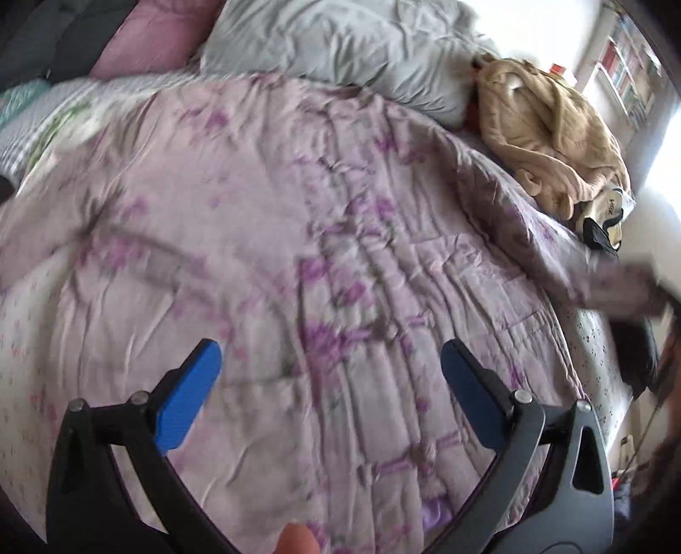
How far off is pixel x=440, y=207 from whoever took this picture, in cm? -> around 31.8 cm
Give me the range from the camera to the floral quilt at x=323, y=264. Measure in cm. -> around 21.2 cm
depth from camera for pixel x=390, y=443
Measure in cm. -> around 14.6 cm
Which one is farther, camera-wise: pixel x=494, y=160 or pixel x=344, y=282? -> pixel x=494, y=160
